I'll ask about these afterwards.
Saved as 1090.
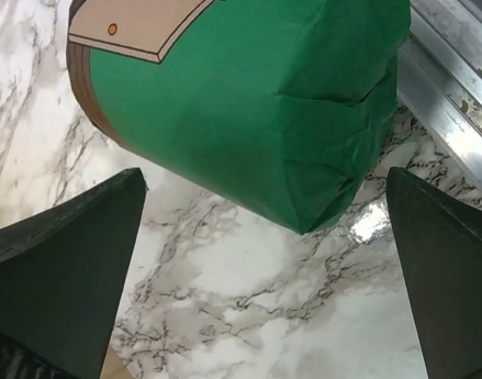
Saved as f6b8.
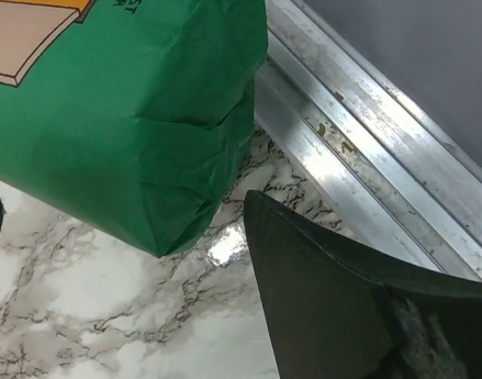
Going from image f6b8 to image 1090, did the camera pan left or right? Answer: Left.
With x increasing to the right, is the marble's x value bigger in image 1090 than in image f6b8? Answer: Yes.
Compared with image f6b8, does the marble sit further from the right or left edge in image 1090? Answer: Left.
